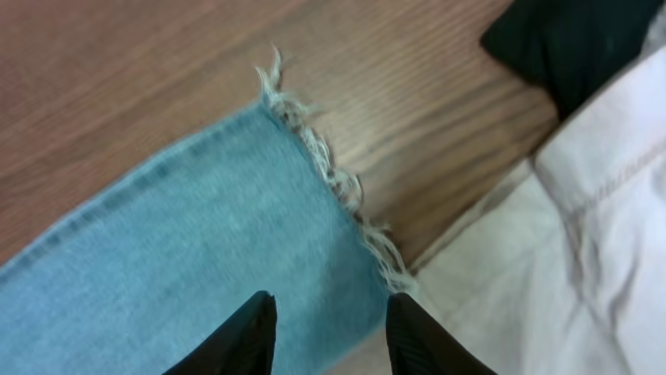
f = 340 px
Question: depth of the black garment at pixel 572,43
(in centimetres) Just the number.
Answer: 14.2

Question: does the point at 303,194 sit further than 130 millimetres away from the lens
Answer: yes

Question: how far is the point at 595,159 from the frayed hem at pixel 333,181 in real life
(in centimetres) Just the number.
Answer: 11.4

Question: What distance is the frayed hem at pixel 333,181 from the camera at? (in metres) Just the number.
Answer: 0.182

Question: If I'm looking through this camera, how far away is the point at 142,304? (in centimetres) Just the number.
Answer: 20.3

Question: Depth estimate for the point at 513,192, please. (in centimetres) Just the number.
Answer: 16.6

